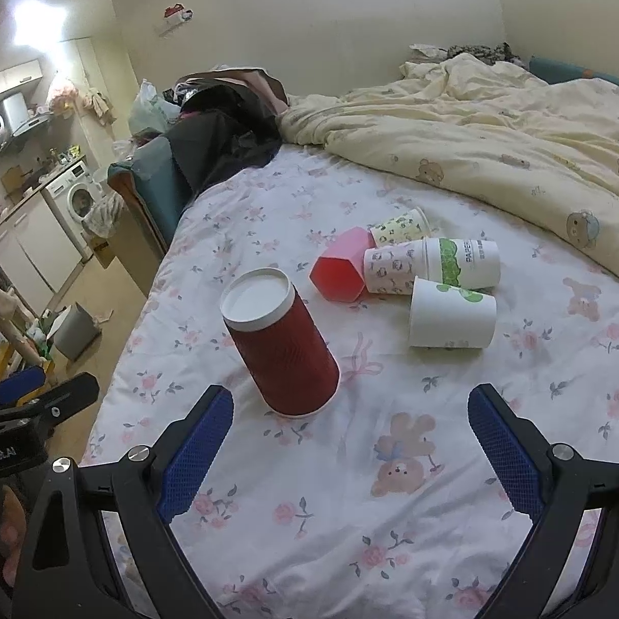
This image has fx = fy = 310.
<question>Could you work out how the pink hexagonal cup at (x=335, y=274) must move to reach the red ripple-walled paper cup at (x=287, y=357), in terms of the camera's left/right, up/down and forward/back?
A: right by 3.3 cm, up by 7.5 cm, back by 12.2 cm
B: right by 3.3 cm, down by 7.5 cm, back by 12.2 cm
C: left by 3.3 cm, up by 7.5 cm, back by 12.2 cm
D: left by 3.3 cm, down by 7.5 cm, back by 12.2 cm</question>
<answer>D</answer>
<question>I'm curious, is the pink hexagonal cup at (x=335, y=274) narrower than 4 cm?
A: No
B: Yes</question>
<answer>A</answer>
<question>Hey, quick question: would the red ripple-walled paper cup at (x=287, y=357) be narrow enough for the gripper if the fingers open to 2.8 cm?
A: Yes
B: No</question>
<answer>B</answer>
